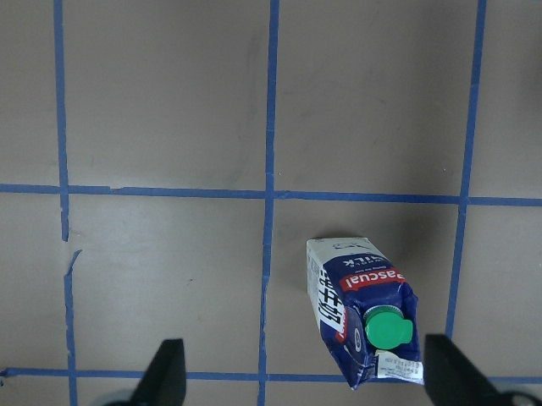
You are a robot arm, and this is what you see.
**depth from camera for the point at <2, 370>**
The distance between the camera and the point at <2, 370> comes out to 51 cm.

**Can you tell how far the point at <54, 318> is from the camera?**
Relative to the camera, the point at <54, 318> sits at a depth of 50 cm.

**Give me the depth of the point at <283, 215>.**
The estimated depth of the point at <283, 215> from the camera is 48 cm.

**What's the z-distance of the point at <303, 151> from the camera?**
The camera sees the point at <303, 151> at a depth of 47 cm.

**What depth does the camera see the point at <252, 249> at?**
The camera sees the point at <252, 249> at a depth of 49 cm.

